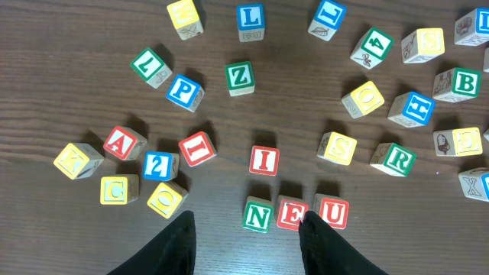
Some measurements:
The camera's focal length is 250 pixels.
<question>Report the horizontal and vertical correction that brings the gripper in line with the green cube at pixel (240,77). Round it.</question>
<answer>1 centimetre left, 1 centimetre up.</answer>
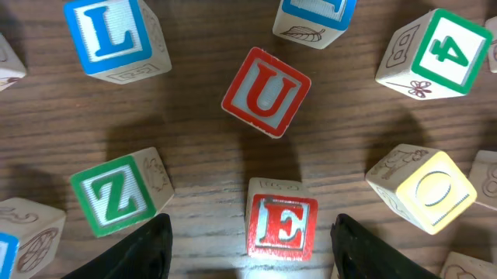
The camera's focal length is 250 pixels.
<question>Report the horizontal and vertical correction that brings the gripper in line with the yellow cube. Round it.</question>
<answer>8 centimetres right, 1 centimetre up.</answer>
